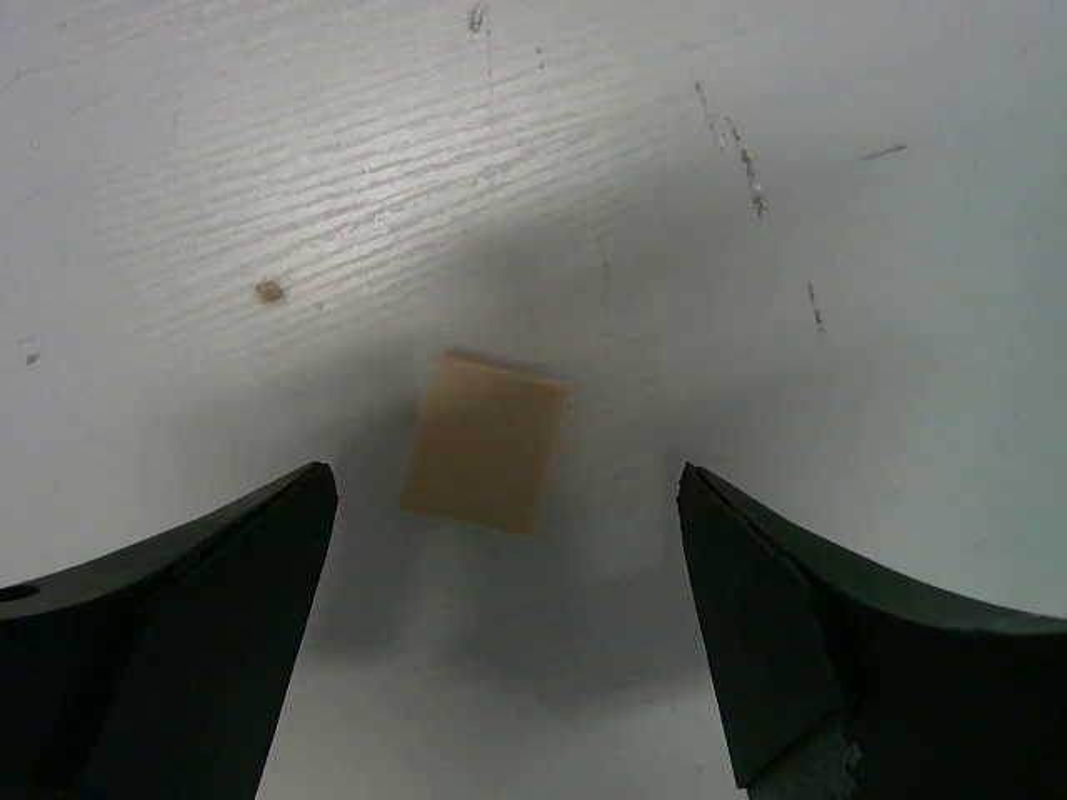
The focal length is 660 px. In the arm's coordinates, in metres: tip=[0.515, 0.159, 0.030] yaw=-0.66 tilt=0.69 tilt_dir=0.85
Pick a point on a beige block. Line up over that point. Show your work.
Beige block: pixel (487, 420)
Spot straight below the gripper: (506, 482)
Offset right in the picture ≈ -0.004 m
Offset up in the picture ≈ 0.017 m
Picture right, in the arm's axes = (cos(yaw), sin(yaw)) = (cos(-0.66), sin(-0.66)) = (0.790, -0.613)
Picture up, in the arm's axes = (-sin(yaw), cos(yaw)) = (0.613, 0.790)
Move = offset right × picture right + offset up × picture up = -0.004 × (0.790, -0.613) + 0.017 × (0.613, 0.790) = (0.007, 0.016) m
New position = tip + move = (0.515, 0.159) + (0.007, 0.016) = (0.522, 0.175) m
Length of the move = √(0.007² + 0.016²) = 0.017 m
Lined up to begin with (within 0.02 m)? 0.017 < 0.02, so yes
